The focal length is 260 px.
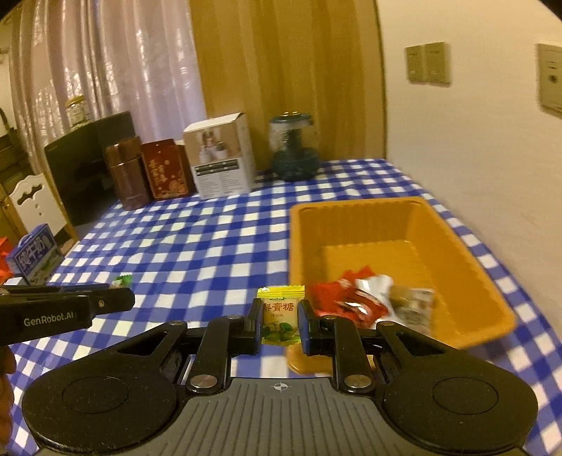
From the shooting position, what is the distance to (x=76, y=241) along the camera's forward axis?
1.354 metres

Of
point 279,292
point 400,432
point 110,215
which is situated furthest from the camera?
point 110,215

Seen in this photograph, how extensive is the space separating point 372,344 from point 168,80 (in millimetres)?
1704

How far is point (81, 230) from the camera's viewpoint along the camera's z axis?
2.952 feet

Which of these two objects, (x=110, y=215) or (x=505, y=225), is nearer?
(x=505, y=225)

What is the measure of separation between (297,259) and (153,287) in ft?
0.800

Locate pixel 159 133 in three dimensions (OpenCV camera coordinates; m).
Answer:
(-0.755, -0.688, 1.429)

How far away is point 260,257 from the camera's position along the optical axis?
1.350 ft

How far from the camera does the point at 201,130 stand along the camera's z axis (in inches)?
21.29

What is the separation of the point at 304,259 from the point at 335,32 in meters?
0.632

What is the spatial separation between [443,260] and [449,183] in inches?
9.45

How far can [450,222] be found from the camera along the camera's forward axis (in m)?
0.409

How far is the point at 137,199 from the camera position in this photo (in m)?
0.647

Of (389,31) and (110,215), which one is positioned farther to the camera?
(110,215)

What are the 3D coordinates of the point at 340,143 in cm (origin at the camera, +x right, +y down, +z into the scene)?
(17.5, -28.7, 71.4)

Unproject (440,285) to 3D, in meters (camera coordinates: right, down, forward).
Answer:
(0.207, 0.056, 0.289)

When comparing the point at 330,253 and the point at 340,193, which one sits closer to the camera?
the point at 330,253

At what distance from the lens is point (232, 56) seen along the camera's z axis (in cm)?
55.8

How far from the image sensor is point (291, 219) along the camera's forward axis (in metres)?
0.364

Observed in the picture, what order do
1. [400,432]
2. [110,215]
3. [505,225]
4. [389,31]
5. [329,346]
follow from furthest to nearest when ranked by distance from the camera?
[110,215] > [389,31] > [505,225] > [329,346] > [400,432]

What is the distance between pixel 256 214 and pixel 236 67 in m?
0.413

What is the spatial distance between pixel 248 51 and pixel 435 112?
48.2cm

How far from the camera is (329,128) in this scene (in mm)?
687
